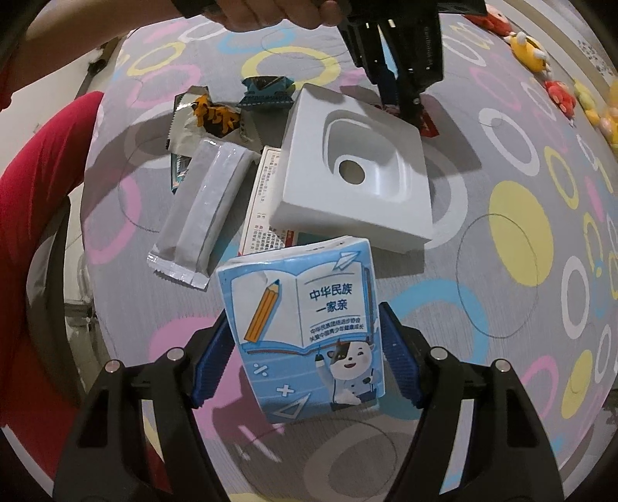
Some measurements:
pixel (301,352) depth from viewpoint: 0.09 m.
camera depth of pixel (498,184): 0.17 m.
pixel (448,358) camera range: 0.07 m.
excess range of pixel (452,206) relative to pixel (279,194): 0.05 m.
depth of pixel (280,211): 0.11 m.
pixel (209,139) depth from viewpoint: 0.14 m.
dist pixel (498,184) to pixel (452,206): 0.08 m.
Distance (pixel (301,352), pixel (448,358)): 0.06 m.
